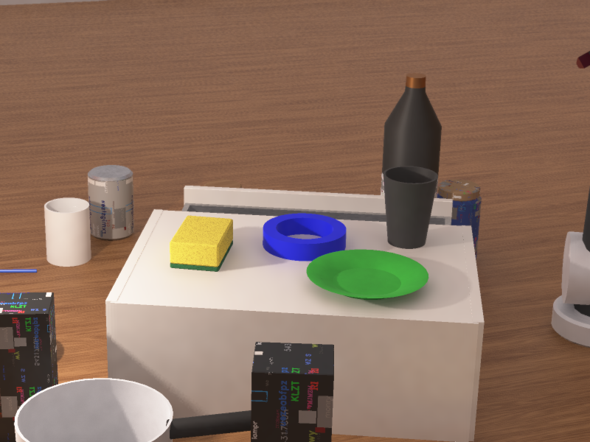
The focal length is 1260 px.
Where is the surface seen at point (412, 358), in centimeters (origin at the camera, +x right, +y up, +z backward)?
(13.8, -16.2, -148.1)

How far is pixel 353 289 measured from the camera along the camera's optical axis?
1529 millimetres

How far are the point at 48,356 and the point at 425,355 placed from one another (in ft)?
1.44

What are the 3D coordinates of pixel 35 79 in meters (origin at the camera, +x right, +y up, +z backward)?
(-0.622, 0.341, -3.025)

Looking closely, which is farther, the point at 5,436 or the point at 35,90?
the point at 35,90

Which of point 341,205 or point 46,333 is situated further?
point 341,205

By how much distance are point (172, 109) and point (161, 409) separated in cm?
147.9

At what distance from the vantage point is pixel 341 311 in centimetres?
148.1

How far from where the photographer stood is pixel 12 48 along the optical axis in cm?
330.2

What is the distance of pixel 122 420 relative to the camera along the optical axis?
1.46 meters

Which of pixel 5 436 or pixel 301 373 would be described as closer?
pixel 301 373

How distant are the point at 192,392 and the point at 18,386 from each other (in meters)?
0.21

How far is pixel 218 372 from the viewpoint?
4.950 feet

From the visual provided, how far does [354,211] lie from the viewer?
190.2 cm

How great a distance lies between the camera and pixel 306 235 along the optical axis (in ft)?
5.58

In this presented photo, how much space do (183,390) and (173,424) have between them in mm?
166

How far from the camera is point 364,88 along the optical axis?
3.02 metres
